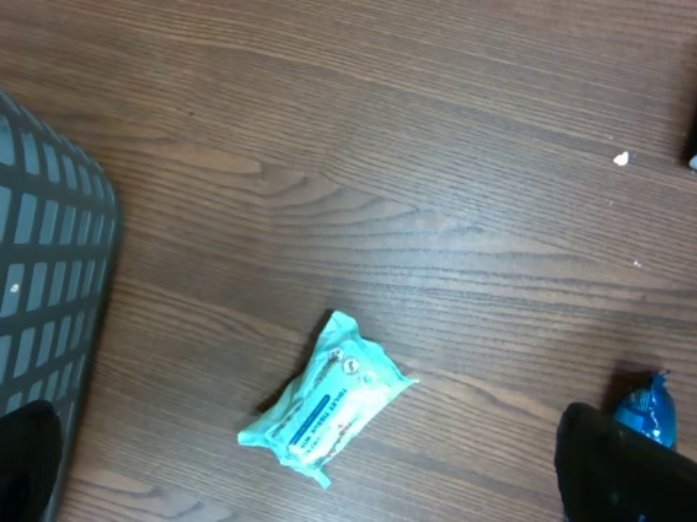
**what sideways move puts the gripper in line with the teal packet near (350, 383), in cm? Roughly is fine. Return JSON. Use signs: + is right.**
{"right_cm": 4}

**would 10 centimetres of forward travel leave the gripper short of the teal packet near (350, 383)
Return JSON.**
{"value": true}

